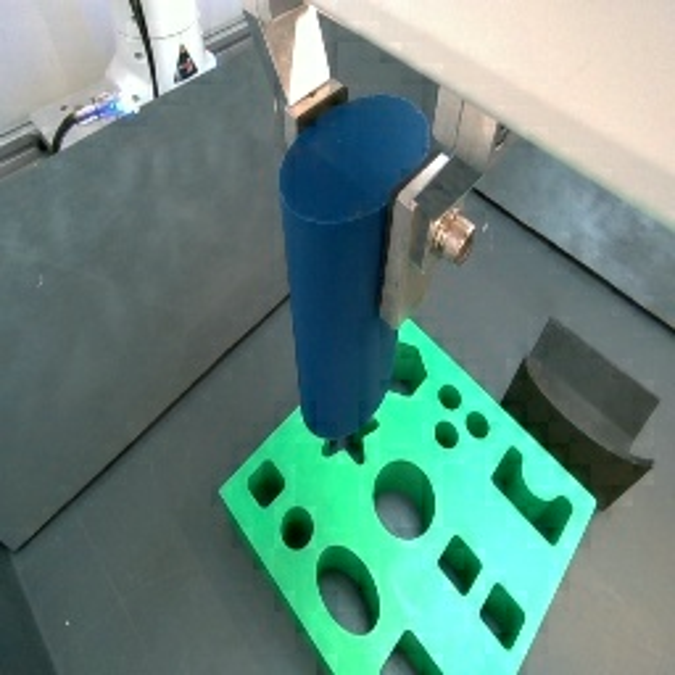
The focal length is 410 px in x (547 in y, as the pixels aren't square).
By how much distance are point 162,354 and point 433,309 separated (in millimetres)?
318

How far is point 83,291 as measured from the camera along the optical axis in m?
0.37

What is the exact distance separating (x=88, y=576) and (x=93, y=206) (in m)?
0.25

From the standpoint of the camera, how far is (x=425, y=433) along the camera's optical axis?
0.38m

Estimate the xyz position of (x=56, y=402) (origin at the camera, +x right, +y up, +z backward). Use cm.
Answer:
(-24.5, -4.2, -36.7)

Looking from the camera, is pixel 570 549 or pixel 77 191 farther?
pixel 77 191

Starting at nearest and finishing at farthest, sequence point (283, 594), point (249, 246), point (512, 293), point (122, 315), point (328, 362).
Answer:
point (328, 362) → point (283, 594) → point (122, 315) → point (249, 246) → point (512, 293)

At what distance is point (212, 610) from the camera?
13.74 inches

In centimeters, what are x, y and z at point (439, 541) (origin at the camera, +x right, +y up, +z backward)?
(8.8, -12.2, -33.2)

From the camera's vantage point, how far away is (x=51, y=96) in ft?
2.27

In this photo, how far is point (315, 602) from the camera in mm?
308

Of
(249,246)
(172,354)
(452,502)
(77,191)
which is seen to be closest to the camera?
(452,502)

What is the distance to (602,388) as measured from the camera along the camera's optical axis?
1.431 feet

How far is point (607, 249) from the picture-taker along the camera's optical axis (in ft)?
1.86

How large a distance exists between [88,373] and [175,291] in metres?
0.10

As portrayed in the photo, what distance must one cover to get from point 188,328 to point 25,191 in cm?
16.6

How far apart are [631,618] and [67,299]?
53.7 centimetres

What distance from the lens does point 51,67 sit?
0.68 m

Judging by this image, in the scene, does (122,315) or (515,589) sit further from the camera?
(122,315)

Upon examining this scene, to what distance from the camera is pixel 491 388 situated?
461 mm

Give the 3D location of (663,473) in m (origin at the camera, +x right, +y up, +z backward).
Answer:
(0.340, -0.102, -0.417)

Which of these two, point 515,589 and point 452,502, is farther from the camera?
point 452,502

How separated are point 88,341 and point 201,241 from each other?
13.3 centimetres
